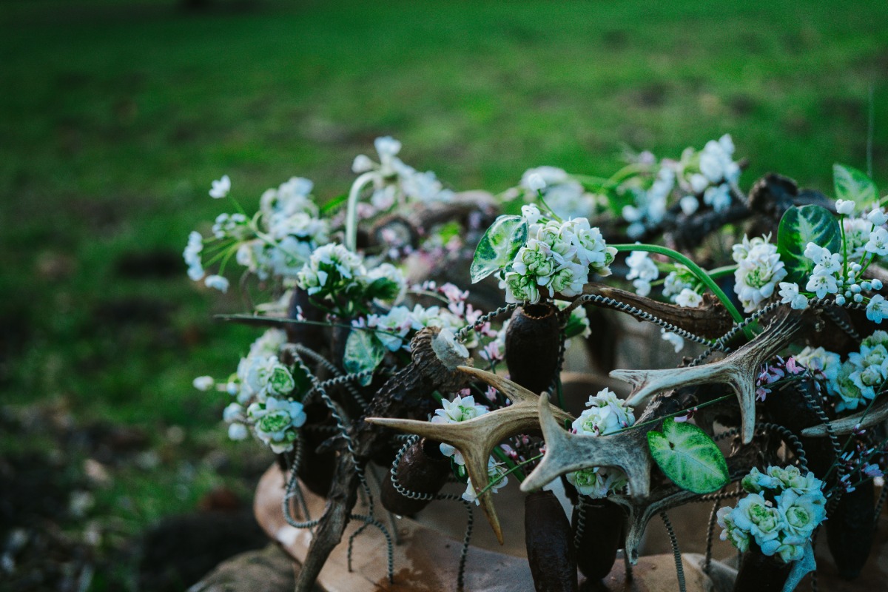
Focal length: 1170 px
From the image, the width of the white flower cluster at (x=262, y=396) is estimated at 0.08 m.
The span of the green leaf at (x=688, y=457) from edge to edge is 0.04 m.
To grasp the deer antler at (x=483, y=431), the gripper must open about 0.12 m.
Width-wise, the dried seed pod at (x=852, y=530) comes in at 0.04 m.
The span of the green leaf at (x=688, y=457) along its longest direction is 0.06 m.
